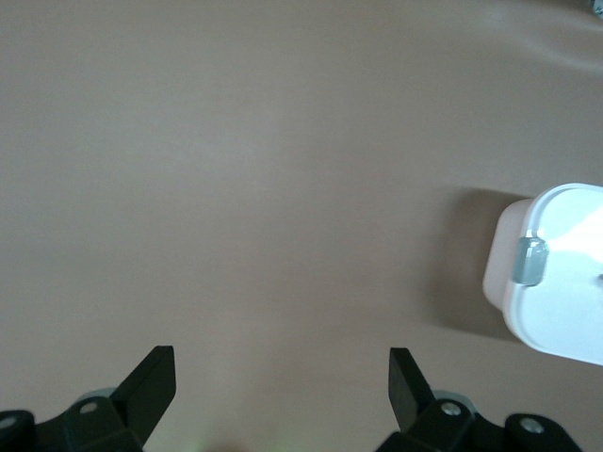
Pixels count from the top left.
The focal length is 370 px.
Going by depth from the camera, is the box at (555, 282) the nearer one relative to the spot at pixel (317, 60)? Yes
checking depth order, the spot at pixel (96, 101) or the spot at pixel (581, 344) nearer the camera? spot at pixel (581, 344)
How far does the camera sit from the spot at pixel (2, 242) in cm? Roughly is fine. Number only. 68
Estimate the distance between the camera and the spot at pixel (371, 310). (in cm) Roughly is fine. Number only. 67
